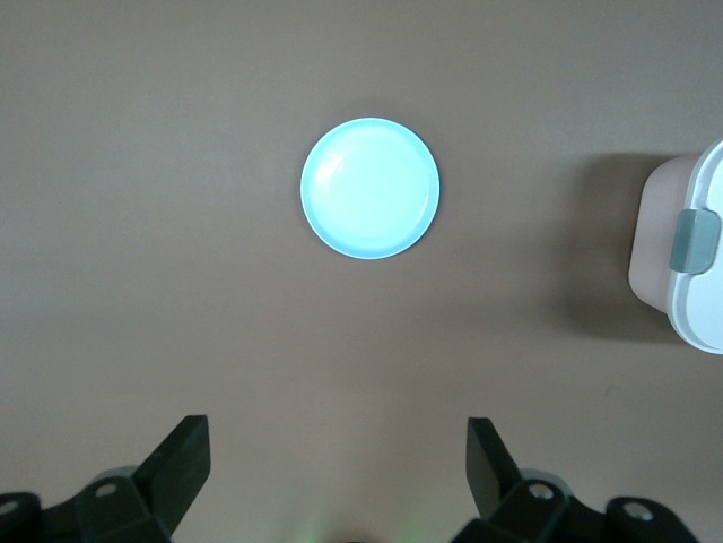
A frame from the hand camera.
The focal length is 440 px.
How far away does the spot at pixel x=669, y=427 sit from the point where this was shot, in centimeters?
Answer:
64.1cm
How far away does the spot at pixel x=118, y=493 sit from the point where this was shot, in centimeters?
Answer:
10.3cm
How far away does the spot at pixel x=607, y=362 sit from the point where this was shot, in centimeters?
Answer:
62.8cm
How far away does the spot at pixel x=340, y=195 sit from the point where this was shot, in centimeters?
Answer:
59.3cm
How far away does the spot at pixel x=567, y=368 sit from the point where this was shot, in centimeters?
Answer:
63.2cm
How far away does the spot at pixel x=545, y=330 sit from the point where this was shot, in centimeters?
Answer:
62.3cm
